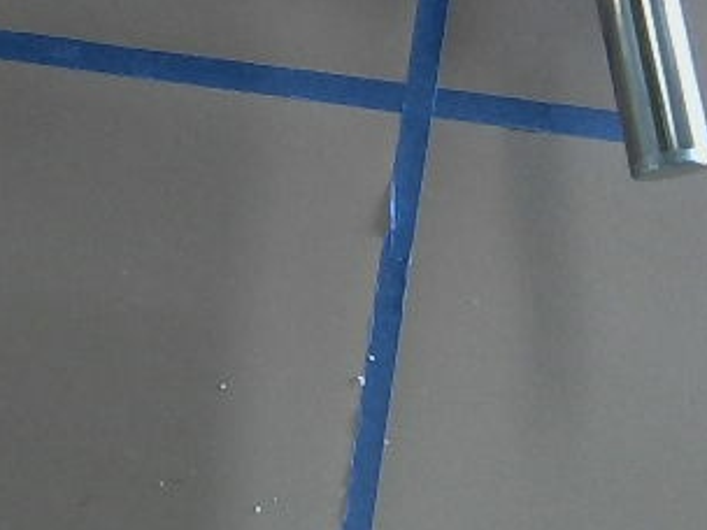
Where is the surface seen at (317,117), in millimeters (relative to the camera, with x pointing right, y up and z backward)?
(-12, 50, -358)

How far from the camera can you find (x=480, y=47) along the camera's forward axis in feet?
1.170

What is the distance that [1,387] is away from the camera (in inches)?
14.31

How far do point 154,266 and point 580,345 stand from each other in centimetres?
14.5

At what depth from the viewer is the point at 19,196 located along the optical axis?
1.180ft

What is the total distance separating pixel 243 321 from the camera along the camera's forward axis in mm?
362

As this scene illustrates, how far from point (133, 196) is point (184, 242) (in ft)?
0.077

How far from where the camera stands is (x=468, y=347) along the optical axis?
0.363 meters

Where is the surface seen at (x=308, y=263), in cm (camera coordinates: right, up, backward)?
(-1.5, 0.0, -36.1)

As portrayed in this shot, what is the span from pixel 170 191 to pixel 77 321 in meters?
0.054

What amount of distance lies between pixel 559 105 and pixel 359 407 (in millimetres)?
121

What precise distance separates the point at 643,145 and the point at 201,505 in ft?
0.654

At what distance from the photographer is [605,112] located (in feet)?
1.174

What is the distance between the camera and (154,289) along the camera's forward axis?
1.186ft

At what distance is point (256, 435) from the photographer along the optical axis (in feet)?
1.195

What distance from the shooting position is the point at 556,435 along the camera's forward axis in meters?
0.364

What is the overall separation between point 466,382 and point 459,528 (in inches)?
1.94

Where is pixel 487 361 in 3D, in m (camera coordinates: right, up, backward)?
(0.044, -0.032, -0.363)
